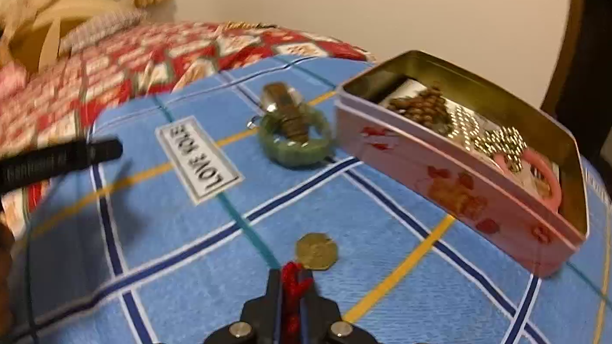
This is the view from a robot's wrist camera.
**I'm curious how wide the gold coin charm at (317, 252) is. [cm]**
Approximately 2.2 centimeters.

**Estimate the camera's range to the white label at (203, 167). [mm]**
Approximately 180 millimeters.

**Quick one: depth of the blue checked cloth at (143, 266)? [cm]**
Approximately 12.7 centimeters.

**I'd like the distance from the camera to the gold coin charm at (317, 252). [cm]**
Approximately 13.5 centimeters.

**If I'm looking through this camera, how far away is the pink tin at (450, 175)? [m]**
Approximately 0.134 meters.

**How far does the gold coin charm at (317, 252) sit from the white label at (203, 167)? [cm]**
Approximately 10.1 centimeters.

